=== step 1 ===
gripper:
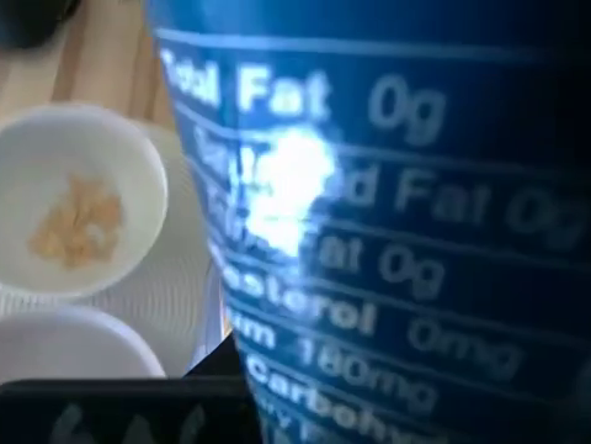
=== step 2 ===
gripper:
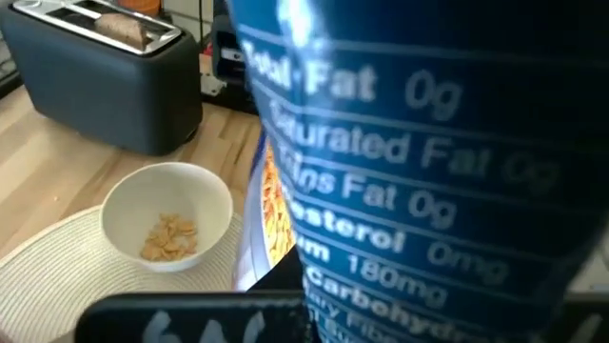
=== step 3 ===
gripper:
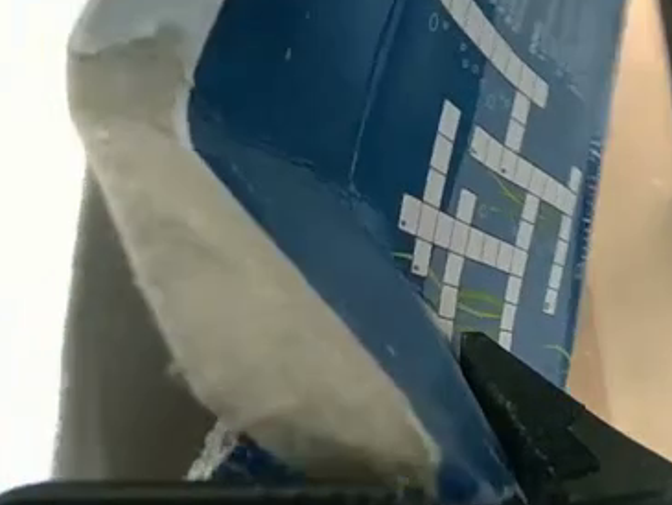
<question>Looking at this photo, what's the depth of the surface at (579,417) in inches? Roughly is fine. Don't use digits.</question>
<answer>three inches</answer>
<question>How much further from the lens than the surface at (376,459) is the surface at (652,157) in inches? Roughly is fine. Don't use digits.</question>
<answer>eleven inches</answer>
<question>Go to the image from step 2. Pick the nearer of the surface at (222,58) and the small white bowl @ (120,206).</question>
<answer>the surface at (222,58)</answer>
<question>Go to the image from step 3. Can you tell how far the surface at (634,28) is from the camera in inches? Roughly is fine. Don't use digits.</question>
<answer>fourteen inches</answer>
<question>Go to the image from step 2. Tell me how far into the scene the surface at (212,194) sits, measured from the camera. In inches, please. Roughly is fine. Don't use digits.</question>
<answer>sixteen inches</answer>
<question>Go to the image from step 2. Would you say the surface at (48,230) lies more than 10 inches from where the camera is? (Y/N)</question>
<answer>Y</answer>
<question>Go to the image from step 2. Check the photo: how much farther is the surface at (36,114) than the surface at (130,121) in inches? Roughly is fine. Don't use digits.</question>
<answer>three inches</answer>
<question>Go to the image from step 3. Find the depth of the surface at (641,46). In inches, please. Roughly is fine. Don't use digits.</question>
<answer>fourteen inches</answer>
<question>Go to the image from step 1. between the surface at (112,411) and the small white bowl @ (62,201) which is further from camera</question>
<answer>the small white bowl @ (62,201)</answer>
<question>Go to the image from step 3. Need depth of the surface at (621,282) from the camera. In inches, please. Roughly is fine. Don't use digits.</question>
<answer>thirteen inches</answer>
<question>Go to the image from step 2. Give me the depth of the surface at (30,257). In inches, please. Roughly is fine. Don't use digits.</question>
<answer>fourteen inches</answer>
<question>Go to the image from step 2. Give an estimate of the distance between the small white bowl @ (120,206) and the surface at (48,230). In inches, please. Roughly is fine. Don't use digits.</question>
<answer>four inches</answer>
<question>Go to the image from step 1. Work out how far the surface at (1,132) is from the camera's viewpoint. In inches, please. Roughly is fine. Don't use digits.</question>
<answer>eleven inches</answer>
